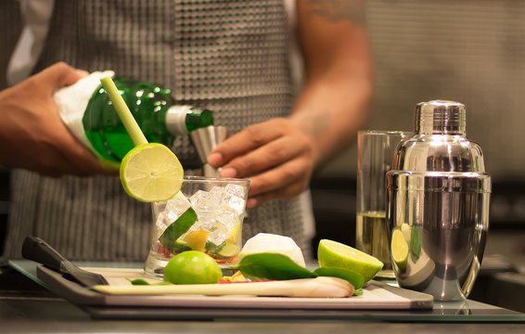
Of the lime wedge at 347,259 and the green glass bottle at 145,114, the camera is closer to the lime wedge.
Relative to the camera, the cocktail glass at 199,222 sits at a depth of 98.4cm.
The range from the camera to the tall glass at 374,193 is 109.3cm.
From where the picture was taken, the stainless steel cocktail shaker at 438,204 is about 94.4cm away.
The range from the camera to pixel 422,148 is 95.9cm.
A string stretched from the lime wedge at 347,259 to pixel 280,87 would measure 64.8cm.
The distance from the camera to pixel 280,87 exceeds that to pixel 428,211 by 63.1cm.
